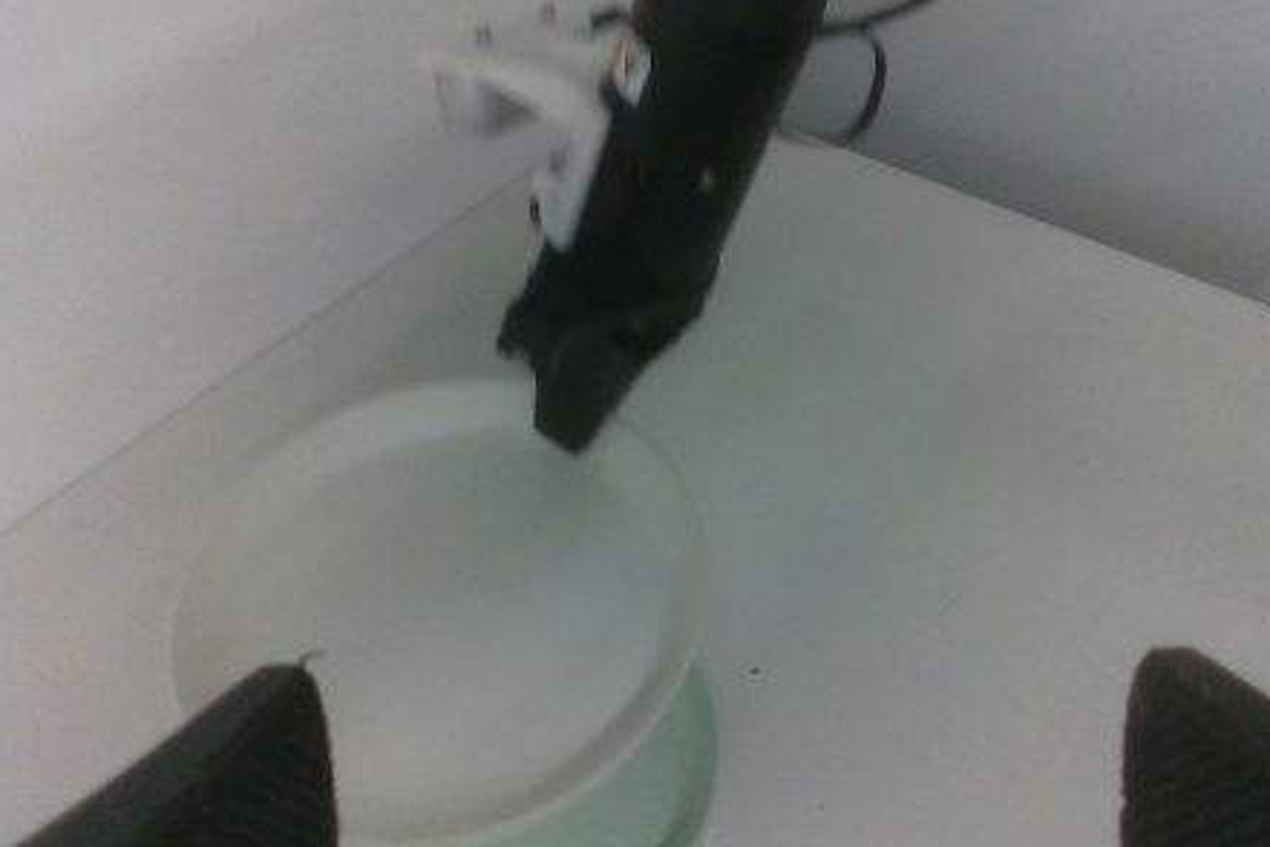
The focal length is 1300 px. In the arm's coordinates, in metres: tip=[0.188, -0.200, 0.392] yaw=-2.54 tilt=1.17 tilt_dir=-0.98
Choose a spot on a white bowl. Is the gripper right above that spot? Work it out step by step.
White bowl: pixel (442, 626)
Spot straight below the gripper: below the picture
Offset right in the picture ≈ -0.096 m
Offset up in the picture ≈ 0.240 m
Picture right, in the arm's axes = (cos(yaw), sin(yaw)) = (cos(-2.54), sin(-2.54)) = (-0.824, -0.566)
Picture up, in the arm's axes = (-sin(yaw), cos(yaw)) = (0.566, -0.824)
Move = offset right * picture right + offset up * picture up = -0.096 * (-0.824, -0.566) + 0.240 * (0.566, -0.824) = (0.215, -0.143) m
New position = tip + move = (0.188, -0.200) + (0.215, -0.143) = (0.403, -0.343) m
Distance to move = sqrt(0.215^2 + (-0.143)^2) = 0.258 m
Lined up (within 0.02 m)? 0.258 >= 0.02, so no
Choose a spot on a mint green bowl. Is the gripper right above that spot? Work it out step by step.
Mint green bowl: pixel (672, 796)
Spot straight below the gripper: below the picture
Offset right in the picture ≈ -0.011 m
Offset up in the picture ≈ 0.220 m
Picture right, in the arm's axes = (cos(yaw), sin(yaw)) = (cos(-2.54), sin(-2.54)) = (-0.824, -0.566)
Picture up, in the arm's axes = (-sin(yaw), cos(yaw)) = (0.566, -0.824)
Move = offset right * picture right + offset up * picture up = -0.011 * (-0.824, -0.566) + 0.220 * (0.566, -0.824) = (0.134, -0.175) m
New position = tip + move = (0.188, -0.200) + (0.134, -0.175) = (0.322, -0.375) m
Distance to move = sqrt(0.134^2 + (-0.175)^2) = 0.220 m
Lined up (within 0.02 m)? 0.220 >= 0.02, so no
